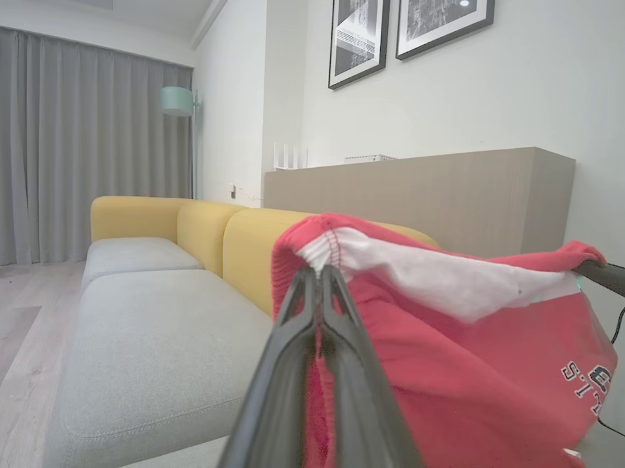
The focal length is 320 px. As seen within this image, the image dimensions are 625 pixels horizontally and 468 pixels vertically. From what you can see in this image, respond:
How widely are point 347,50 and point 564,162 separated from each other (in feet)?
3.956

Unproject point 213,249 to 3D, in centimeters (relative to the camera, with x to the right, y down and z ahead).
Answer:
(-54.6, 8.9, 175.7)

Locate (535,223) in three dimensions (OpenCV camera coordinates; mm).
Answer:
(535, -26, 751)

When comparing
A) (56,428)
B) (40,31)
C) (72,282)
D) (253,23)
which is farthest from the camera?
(40,31)

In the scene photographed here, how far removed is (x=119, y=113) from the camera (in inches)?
126.87

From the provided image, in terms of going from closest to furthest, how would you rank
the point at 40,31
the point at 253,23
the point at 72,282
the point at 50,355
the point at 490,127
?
the point at 490,127
the point at 50,355
the point at 253,23
the point at 72,282
the point at 40,31

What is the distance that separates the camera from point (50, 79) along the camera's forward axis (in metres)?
2.884

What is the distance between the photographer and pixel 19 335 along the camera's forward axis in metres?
1.485

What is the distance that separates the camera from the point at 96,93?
3093 millimetres

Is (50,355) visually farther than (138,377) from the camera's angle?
Yes

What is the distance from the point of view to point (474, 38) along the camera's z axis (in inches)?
43.03

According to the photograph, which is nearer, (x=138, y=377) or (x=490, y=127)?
(x=138, y=377)

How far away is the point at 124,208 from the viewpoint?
2573 millimetres

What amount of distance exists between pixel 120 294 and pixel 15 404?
1.617 feet

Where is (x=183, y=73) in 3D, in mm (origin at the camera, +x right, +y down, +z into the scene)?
(-1413, -1764, 3529)

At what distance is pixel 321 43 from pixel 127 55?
2.416m

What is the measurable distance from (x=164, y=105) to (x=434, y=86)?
2617mm

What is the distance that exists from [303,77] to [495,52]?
1.284m

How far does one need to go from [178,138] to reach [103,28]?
3.814 ft

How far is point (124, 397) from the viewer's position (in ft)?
1.868

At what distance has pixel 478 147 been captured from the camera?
1.080 metres

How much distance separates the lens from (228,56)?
2.508 metres

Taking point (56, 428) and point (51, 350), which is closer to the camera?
point (56, 428)
